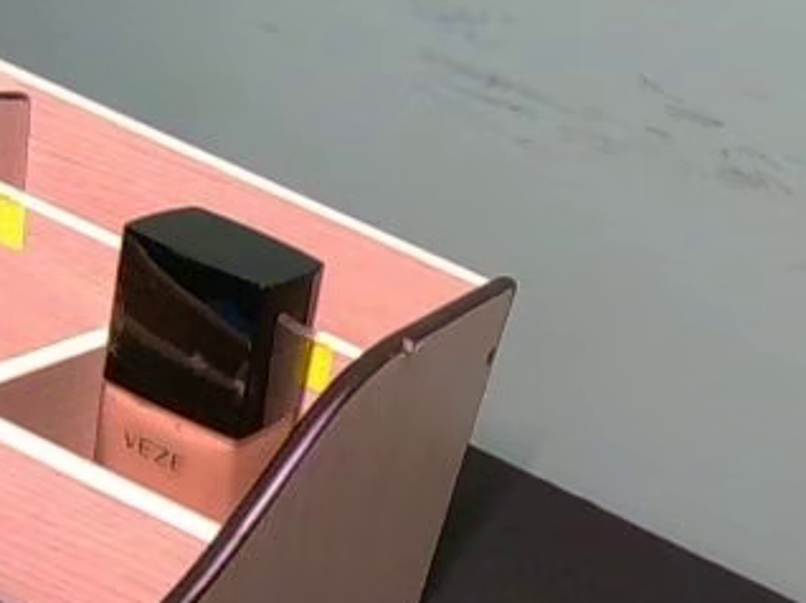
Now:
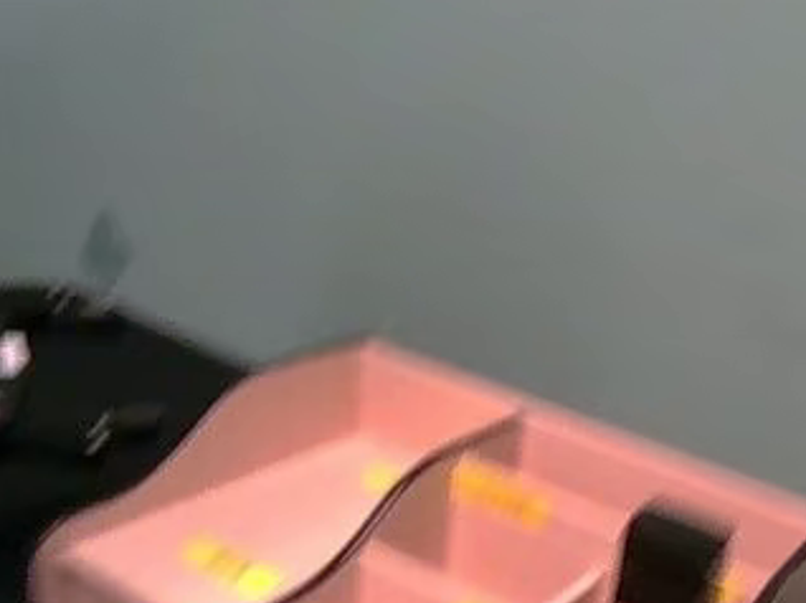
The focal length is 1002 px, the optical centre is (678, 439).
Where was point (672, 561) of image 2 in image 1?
[204, 289]
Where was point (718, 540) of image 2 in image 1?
[293, 263]
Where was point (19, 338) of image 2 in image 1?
out of view
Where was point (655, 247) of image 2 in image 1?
out of view
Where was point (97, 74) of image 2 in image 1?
out of view
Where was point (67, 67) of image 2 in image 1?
out of view
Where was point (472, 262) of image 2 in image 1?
out of view
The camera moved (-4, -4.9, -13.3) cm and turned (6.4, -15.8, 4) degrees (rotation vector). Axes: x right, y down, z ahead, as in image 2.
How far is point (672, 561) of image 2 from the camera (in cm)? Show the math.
Match in image 1: (204, 289)
Lens distortion: small
Corrected for the turn = (204, 289) rotated by (-6.4, 15.8, -4) degrees = (508, 431)
Parallax in x = 508 − 672 = -164 px
Pixels from centre = 508 − 678 = -170 px
Depth = (focal length × move right − pixels from centre × move ahead) ÷ parallax = (1002 × (-4) − (-170) × (-13.3)) ÷ (-164) = (-4008 − 2261) ÷ (-164) = -6269 ÷ (-164) = 38.2 cm
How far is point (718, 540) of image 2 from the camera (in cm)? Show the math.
Match in image 1: (293, 263)
Lens distortion: small
Corrected for the turn = (293, 263) rotated by (-6.4, 15.8, -4) degrees = (583, 401)
Parallax in y = 401 − 540 = -139 px
Pixels from centre = 401 − 439 = -38 px
Depth = (focal length × move down − pixels from centre × move ahead) ÷ parallax = (1002 × (-4.9) − (-38) × (-13.3)) ÷ (-139) = (-4909.8 − 505.4) ÷ (-139) = -5415.2 ÷ (-139) = 39.0 cm
